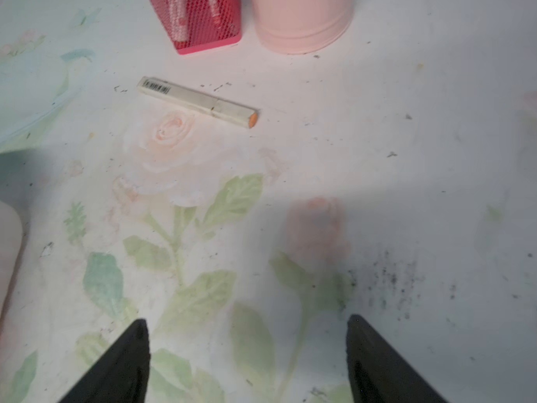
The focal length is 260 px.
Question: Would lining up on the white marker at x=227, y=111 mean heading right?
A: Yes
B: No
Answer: B: No

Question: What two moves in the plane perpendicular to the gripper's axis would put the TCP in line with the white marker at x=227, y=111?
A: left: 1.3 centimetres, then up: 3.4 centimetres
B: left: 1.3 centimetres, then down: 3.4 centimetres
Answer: A: left: 1.3 centimetres, then up: 3.4 centimetres

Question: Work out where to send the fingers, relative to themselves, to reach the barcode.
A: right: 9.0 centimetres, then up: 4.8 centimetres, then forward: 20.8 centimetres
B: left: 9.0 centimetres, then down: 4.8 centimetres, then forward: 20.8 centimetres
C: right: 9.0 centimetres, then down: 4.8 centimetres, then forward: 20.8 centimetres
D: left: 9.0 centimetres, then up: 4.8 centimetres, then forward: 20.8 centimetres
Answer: D: left: 9.0 centimetres, then up: 4.8 centimetres, then forward: 20.8 centimetres

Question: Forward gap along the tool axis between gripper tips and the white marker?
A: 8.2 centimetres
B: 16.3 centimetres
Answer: B: 16.3 centimetres

